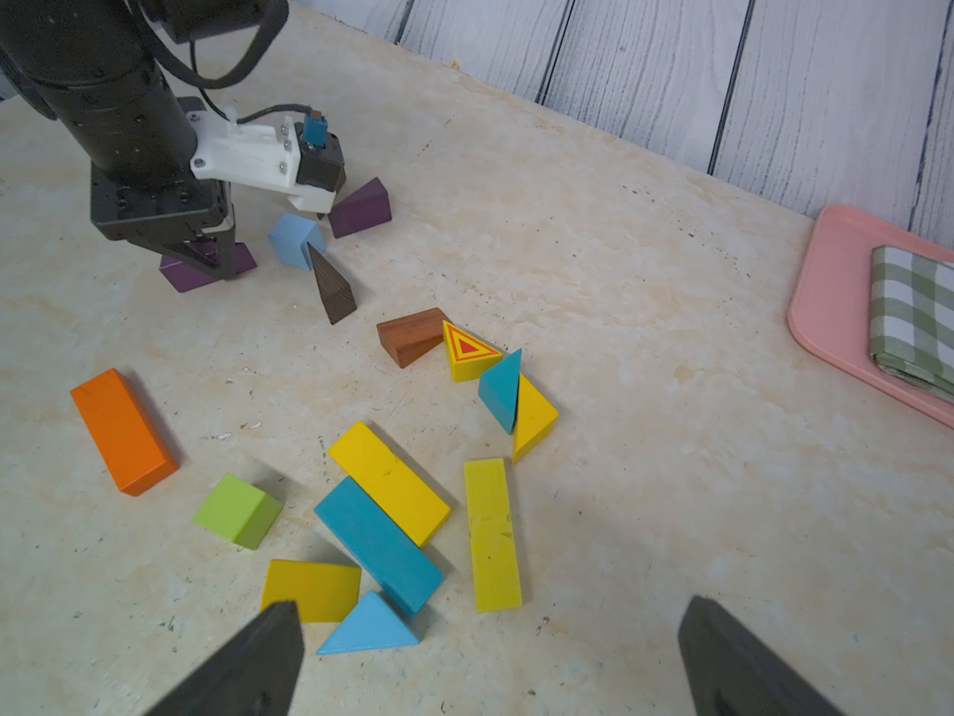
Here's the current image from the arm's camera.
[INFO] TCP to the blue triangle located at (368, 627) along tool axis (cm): 7.4
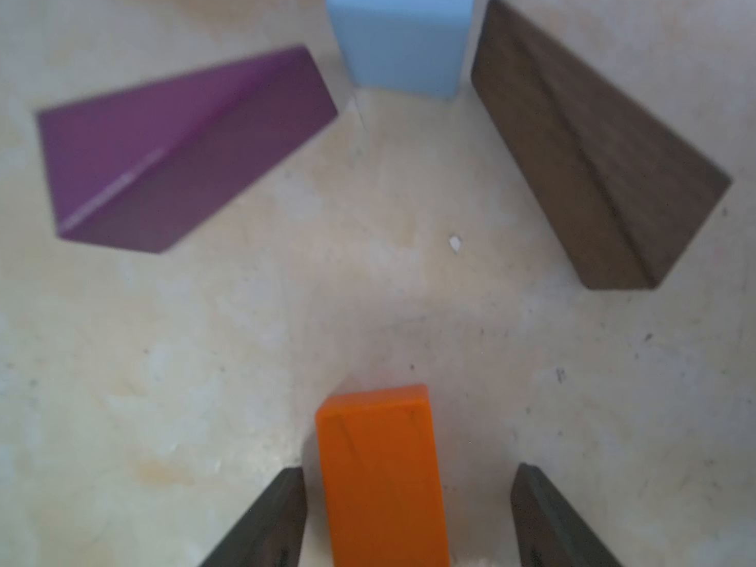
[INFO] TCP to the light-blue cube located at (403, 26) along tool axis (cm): 2.5
